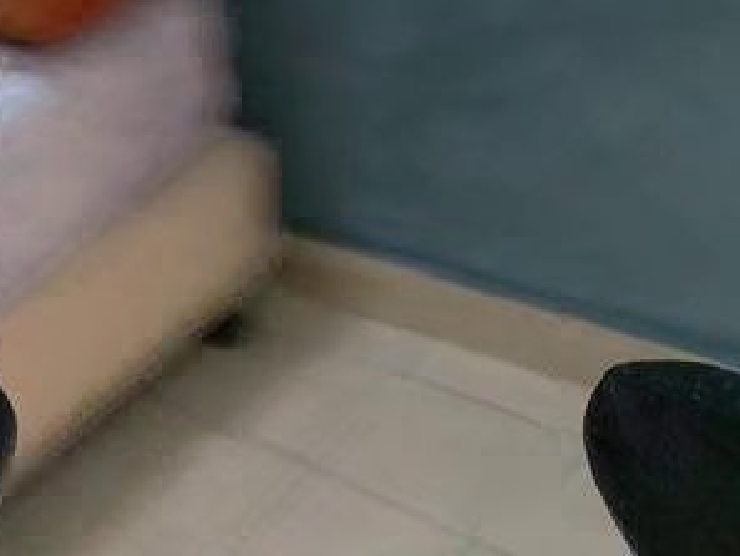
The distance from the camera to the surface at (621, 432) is 10 centimetres.
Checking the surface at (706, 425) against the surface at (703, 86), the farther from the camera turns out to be the surface at (703, 86).
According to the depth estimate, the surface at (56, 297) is 97 centimetres from the camera.
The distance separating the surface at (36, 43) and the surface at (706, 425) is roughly 91 centimetres.
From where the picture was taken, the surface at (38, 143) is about 91 centimetres away.
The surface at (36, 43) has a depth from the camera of 91 centimetres.
